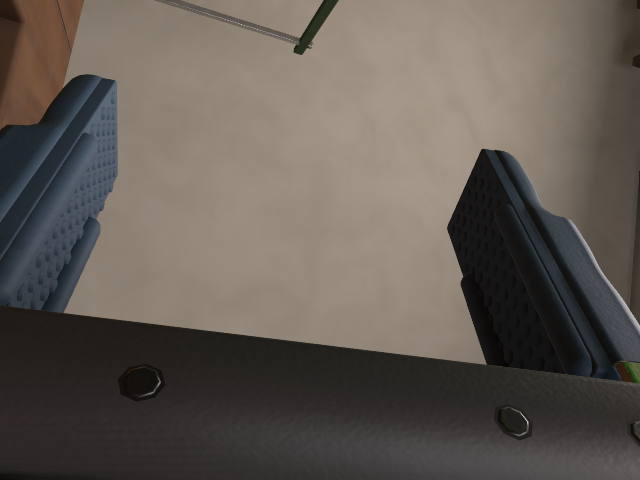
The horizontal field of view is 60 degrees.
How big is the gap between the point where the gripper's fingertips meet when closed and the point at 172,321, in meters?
3.025

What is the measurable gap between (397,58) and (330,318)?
1.735m

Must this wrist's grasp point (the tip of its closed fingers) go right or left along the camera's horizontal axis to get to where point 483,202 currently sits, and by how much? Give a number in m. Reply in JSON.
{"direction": "right", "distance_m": 0.048}

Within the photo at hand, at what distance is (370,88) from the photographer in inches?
139.72

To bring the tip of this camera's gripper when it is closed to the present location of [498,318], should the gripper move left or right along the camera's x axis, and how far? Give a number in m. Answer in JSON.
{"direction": "right", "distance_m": 0.047}

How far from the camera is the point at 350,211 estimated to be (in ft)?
11.223

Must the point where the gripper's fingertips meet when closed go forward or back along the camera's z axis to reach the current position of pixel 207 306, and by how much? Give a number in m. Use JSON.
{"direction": "forward", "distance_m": 2.947}

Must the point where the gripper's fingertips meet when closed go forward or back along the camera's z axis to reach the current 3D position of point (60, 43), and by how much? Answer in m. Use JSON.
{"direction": "forward", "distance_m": 0.364}

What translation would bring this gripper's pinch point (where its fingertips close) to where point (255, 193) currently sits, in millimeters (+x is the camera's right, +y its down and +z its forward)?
(-370, -249, 3097)

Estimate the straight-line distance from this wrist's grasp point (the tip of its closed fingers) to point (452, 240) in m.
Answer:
0.050

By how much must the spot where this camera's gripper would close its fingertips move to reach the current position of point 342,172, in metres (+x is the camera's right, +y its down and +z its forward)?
(0.144, -0.394, 3.279)

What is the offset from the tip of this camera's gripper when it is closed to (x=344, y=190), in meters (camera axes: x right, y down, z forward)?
(0.156, -0.282, 3.271)

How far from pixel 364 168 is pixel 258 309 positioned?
109.2 centimetres

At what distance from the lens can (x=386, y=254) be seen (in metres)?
3.466

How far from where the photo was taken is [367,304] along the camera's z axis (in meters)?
3.393

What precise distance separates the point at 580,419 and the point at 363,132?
3.511 m

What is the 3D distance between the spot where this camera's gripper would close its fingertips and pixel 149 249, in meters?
3.027

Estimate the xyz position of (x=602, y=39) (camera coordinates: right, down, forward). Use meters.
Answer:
(2.123, -1.507, 4.192)

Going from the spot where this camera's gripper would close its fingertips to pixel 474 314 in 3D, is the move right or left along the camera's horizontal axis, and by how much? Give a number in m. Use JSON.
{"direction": "right", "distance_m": 0.043}

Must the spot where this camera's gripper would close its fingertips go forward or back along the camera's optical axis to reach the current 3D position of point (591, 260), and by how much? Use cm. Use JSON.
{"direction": "back", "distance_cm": 3.5}
